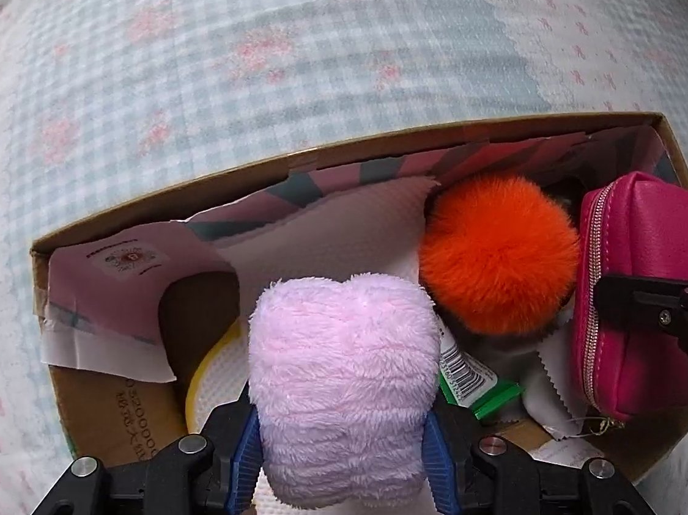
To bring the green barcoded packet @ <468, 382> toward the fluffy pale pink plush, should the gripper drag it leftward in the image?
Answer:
yes
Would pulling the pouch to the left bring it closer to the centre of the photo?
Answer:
yes
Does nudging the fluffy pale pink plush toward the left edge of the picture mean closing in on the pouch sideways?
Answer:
no
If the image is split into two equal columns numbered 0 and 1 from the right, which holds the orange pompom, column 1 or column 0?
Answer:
column 0
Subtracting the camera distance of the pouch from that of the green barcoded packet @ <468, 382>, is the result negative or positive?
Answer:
positive
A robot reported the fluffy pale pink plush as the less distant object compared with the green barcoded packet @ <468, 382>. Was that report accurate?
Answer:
yes
